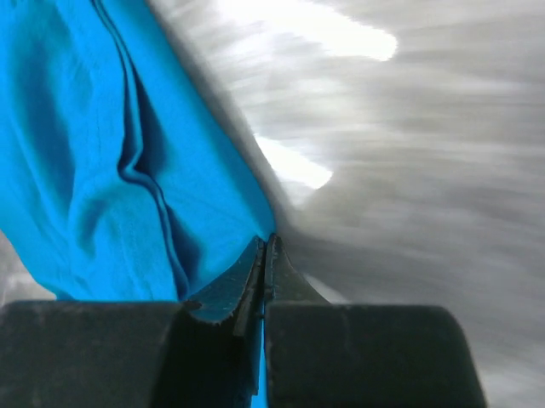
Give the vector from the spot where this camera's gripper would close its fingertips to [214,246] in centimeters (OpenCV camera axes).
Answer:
(-2.6, 0.3, 1.3)

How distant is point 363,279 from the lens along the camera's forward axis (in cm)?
13.6

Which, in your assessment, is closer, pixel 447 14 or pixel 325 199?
pixel 447 14

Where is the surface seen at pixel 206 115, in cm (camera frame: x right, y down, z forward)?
(-3.0, -3.6, 13.8)

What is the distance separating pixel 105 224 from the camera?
0.188 meters

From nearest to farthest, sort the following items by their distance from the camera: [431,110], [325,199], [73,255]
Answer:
[431,110], [325,199], [73,255]

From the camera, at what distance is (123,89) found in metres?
0.149

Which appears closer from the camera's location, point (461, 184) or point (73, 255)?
point (461, 184)

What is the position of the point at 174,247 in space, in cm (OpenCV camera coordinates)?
(-5.4, 2.3, 17.2)

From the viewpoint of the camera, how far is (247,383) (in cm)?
7.2

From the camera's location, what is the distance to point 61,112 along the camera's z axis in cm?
17.9

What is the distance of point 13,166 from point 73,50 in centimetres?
10.3

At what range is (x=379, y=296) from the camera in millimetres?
136

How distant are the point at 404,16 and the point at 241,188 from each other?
0.083m

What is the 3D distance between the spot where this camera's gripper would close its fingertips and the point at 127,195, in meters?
0.079

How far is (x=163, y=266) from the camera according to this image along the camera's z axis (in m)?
0.177

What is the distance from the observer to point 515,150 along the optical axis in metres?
0.098

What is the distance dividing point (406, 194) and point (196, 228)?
9.8cm

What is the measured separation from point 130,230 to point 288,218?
9.2cm

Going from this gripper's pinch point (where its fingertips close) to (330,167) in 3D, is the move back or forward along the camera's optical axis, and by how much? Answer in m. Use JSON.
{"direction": "back", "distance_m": 0.023}

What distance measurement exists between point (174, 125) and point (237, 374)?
0.364 ft

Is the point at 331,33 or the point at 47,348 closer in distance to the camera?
the point at 47,348

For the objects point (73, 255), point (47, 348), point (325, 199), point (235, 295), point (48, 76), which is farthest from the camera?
point (73, 255)

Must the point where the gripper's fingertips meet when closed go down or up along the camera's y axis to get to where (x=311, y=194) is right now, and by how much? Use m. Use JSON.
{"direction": "up", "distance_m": 0.022}

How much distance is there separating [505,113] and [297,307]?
0.097 meters

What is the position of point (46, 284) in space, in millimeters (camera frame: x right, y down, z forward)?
(-171, 61, 244)

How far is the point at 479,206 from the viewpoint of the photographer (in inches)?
4.25
